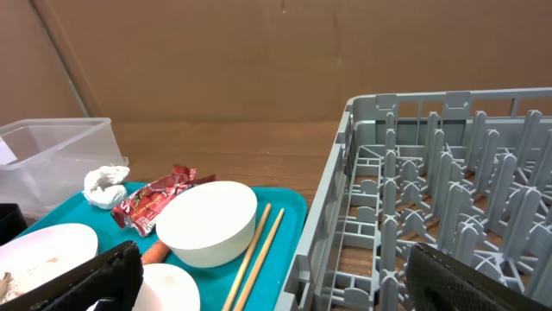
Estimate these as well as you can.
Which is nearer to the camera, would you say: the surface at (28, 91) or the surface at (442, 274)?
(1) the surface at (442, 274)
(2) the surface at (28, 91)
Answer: (1) the surface at (442, 274)
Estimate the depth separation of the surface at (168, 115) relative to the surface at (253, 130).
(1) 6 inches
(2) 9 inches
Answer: (1) 6 inches
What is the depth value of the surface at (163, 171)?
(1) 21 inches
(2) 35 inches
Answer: (1) 21 inches
